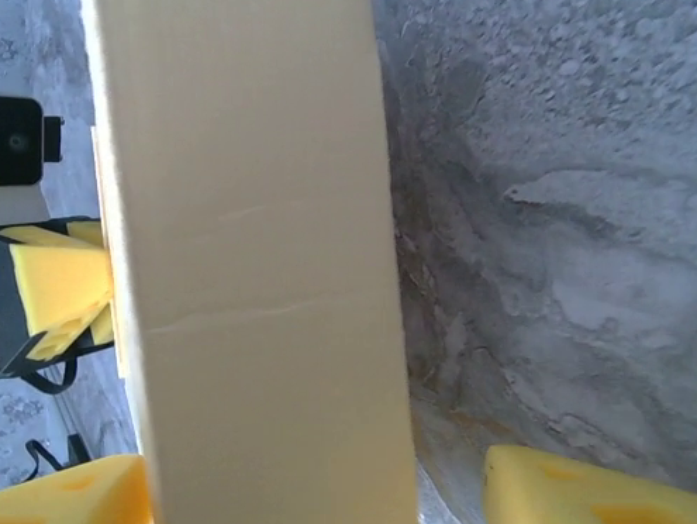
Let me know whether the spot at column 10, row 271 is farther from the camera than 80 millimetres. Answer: Yes.
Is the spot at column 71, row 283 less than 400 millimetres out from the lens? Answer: Yes.
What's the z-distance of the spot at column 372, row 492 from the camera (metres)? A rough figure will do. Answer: Seen from the camera, the spot at column 372, row 492 lies at a depth of 0.09 metres.
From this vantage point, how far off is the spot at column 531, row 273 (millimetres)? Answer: The estimated depth of the spot at column 531, row 273 from the camera is 106 millimetres.
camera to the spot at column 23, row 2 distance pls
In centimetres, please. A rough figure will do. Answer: From where the picture was taken, the spot at column 23, row 2 is about 55 centimetres away.
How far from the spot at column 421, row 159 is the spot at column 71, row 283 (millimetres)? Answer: The spot at column 71, row 283 and the spot at column 421, row 159 sit about 141 millimetres from each other.
